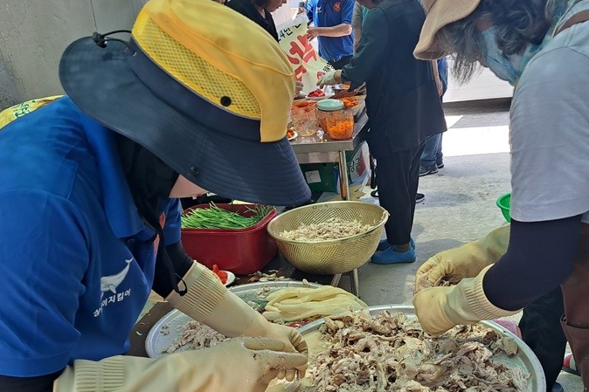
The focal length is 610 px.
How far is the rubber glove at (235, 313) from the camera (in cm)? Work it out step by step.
Opposite edges: (185, 274), (306, 358)
Real span ~ 26.1 cm
Span in pixels = sqrt((306 - 185)**2 + (358 - 274)**2) = 147 px
Depth = focal length * real span / span in pixels = 610 * 26.1 / 147 = 108.3 cm
